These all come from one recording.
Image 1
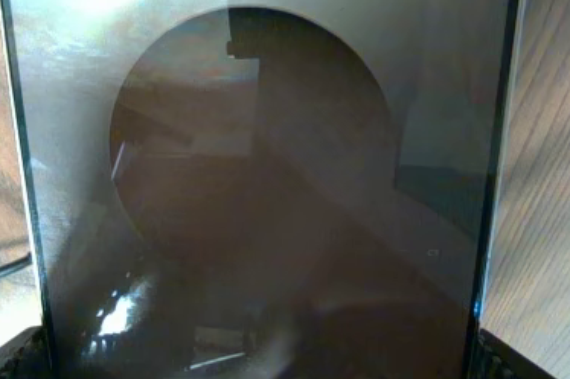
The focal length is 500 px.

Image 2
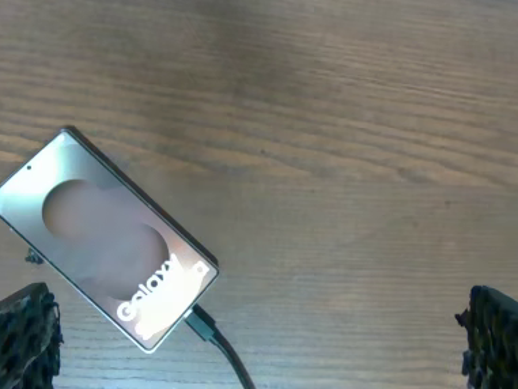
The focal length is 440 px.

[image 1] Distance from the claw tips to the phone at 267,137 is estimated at 44 millimeters.
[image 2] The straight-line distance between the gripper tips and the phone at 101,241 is 267 millimeters.
